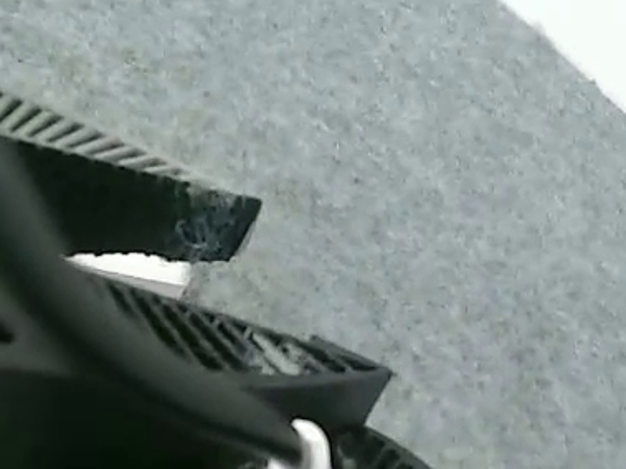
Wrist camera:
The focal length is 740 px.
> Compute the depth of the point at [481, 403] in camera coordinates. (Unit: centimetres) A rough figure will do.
31 centimeters
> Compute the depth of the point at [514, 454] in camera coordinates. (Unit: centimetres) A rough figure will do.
30 centimeters
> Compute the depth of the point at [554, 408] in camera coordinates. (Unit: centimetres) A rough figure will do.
32 centimeters
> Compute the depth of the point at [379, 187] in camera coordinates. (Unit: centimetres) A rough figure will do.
35 centimeters
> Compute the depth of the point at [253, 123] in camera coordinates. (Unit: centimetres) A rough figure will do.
35 centimeters
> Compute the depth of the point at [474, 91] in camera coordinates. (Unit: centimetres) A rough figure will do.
40 centimeters
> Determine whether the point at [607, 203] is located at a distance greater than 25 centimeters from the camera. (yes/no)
yes
